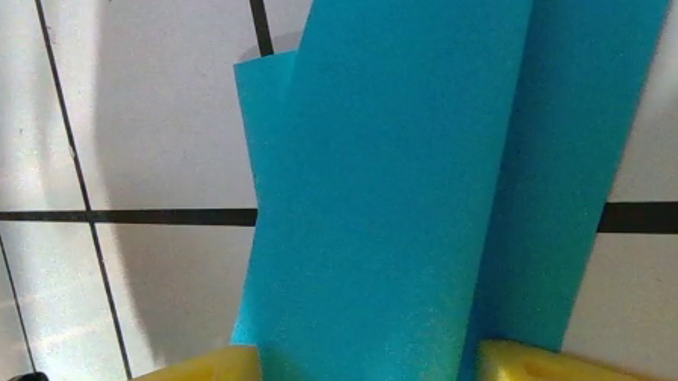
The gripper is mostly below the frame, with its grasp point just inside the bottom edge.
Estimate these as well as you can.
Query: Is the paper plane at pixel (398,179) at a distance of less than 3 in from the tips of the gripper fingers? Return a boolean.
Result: True
